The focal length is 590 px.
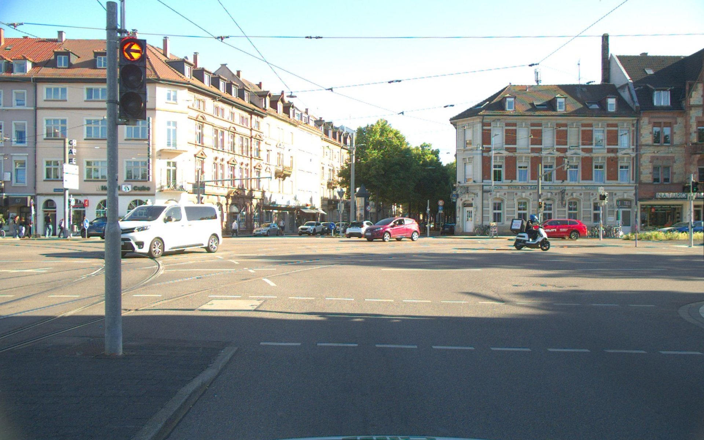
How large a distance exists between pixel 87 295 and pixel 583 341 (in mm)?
8405

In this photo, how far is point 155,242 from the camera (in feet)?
68.4

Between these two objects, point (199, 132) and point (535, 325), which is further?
point (199, 132)

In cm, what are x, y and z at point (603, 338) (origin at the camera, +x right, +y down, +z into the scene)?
(320, 152, 770)

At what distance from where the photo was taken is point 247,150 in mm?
72774

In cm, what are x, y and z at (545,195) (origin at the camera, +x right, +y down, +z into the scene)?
(1837, -196, 5799)

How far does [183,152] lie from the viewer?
57.8 metres

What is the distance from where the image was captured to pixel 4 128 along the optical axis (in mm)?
56879

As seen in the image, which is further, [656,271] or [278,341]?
[656,271]

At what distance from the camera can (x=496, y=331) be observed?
8.09 meters

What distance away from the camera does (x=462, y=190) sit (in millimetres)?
59451

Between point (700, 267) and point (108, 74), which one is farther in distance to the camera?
point (700, 267)

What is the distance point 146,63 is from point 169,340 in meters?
3.03

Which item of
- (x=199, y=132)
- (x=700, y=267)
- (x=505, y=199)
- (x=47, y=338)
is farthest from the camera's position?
(x=199, y=132)

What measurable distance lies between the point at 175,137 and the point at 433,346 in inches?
2184

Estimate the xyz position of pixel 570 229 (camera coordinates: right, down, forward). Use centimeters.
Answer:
(1523, 90, 4230)

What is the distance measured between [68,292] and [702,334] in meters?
10.8

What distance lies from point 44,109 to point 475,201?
4253cm

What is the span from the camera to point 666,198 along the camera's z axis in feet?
184

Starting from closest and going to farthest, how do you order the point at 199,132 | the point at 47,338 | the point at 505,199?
the point at 47,338
the point at 505,199
the point at 199,132

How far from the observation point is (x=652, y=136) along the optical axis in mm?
58241

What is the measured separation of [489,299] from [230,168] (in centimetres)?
6033

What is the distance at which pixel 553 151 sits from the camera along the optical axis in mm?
57735
